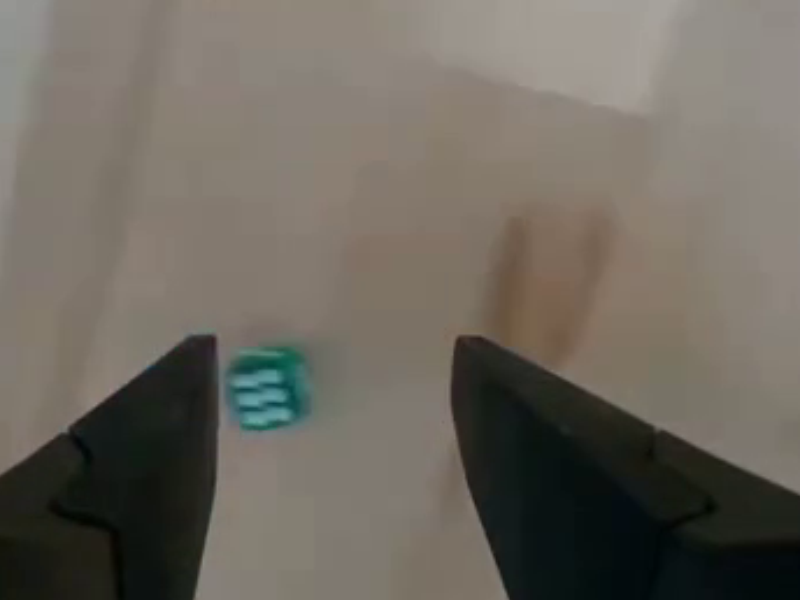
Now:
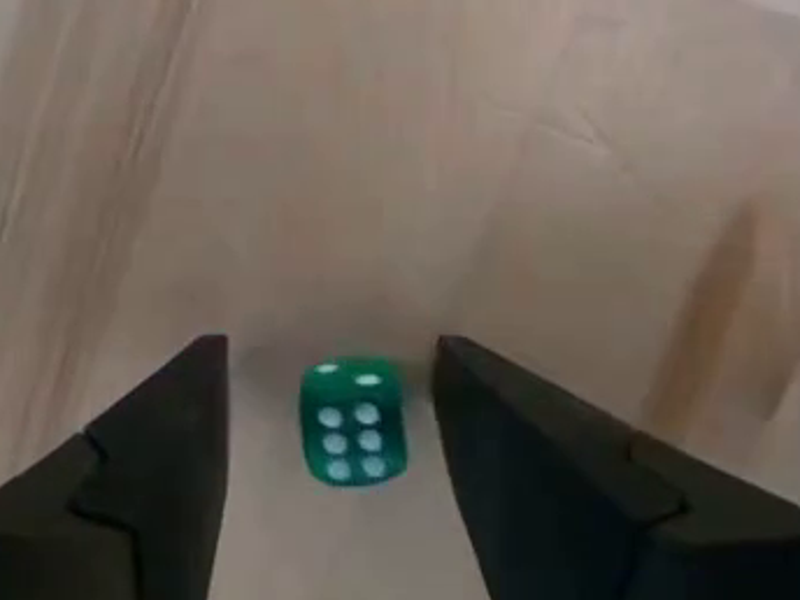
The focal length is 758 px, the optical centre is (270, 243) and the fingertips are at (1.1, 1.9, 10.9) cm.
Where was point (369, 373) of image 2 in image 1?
[272, 349]
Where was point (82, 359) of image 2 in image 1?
[81, 359]
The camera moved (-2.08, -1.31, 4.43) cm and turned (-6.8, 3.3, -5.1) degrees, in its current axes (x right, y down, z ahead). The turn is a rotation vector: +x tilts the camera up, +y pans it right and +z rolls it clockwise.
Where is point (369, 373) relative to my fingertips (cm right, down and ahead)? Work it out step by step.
Same point in image 1: (272, 349)
Lens distortion: small
Without the rotation = (272, 349) rotated by (6.8, -3.3, 5.1) degrees = (223, 256)
Parallax in x = 223 - 369 = -146 px
Pixels from centre = 223 - 270 = -47 px
Depth = (focal length * move right - pixels from centre * move ahead) / parallax = (758 * (-2.08) - (-47) * 4.43) / (-146) = (-1576.64 - (-208.21)) / (-146) = -1368.43 / (-146) = 9.4 cm
Right of the camera = (x - centre x) * depth / focal length = (369 - 270) * 9.4 / 758 = 1.2 cm
Down from the camera = (y - centre y) * depth / focal length = (373 - 243) * 9.4 / 758 = 1.6 cm
Offset = (right, down, depth) - fingertips = (1.2, 1.6, 9.4) - (1.1, 1.9, 10.9) = (0.1, -0.3, -1.5) cm
Between the fingers? yes
